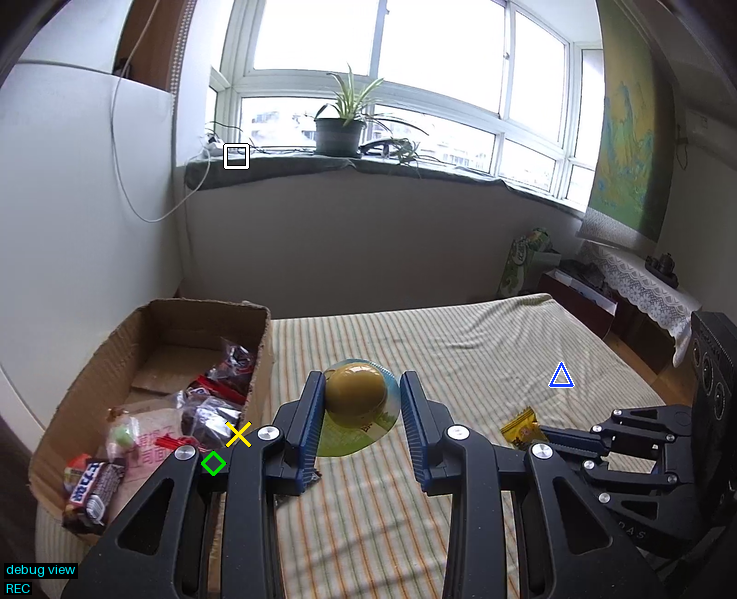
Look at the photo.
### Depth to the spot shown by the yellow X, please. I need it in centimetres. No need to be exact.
15 centimetres

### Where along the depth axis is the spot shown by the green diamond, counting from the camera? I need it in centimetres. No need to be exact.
7 centimetres

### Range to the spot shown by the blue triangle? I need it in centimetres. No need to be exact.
32 centimetres

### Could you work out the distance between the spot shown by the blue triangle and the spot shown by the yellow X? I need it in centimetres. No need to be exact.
39 centimetres

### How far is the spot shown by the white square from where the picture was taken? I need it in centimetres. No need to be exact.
62 centimetres

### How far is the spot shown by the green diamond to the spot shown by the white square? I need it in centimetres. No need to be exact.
76 centimetres

